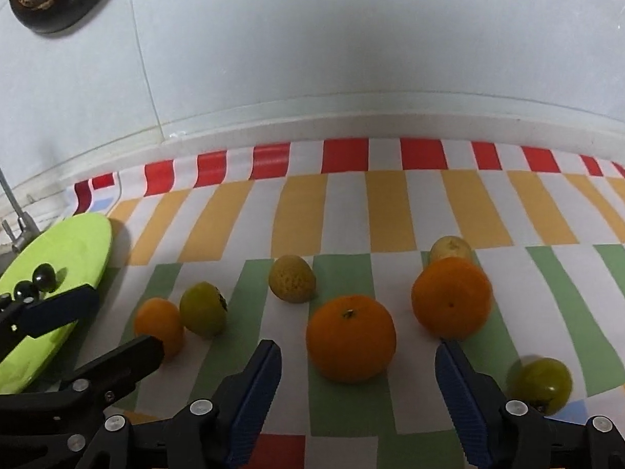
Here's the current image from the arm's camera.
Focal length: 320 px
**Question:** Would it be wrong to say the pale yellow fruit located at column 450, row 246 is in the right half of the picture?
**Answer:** no

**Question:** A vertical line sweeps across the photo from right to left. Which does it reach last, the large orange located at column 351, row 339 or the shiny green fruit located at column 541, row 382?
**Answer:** the large orange

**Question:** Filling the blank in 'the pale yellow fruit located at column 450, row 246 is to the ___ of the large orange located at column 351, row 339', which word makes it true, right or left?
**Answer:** right

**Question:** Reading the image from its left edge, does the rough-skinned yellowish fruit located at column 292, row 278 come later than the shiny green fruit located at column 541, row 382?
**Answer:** no

